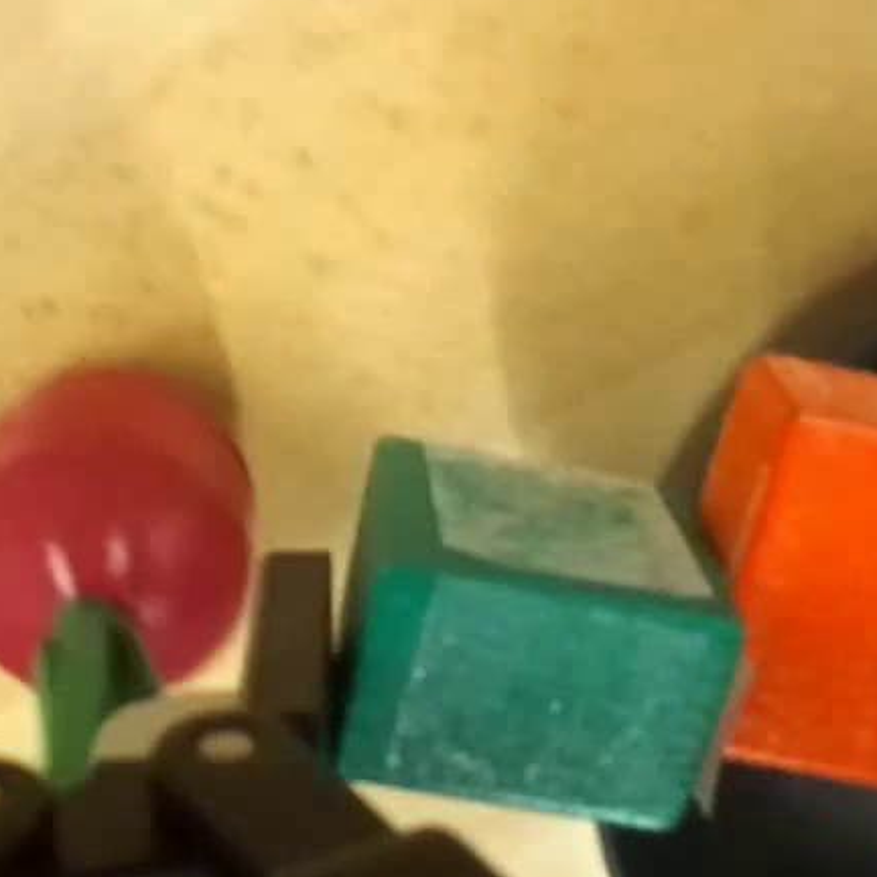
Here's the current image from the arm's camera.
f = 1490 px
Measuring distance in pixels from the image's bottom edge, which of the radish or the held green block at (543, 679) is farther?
the radish

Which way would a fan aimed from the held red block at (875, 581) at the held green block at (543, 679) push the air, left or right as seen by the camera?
left

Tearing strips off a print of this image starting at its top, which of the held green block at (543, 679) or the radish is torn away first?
the radish

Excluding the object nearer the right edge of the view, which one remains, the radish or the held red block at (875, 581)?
the radish

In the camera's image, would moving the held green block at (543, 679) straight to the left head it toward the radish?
yes

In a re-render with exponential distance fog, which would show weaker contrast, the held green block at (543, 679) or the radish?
the radish

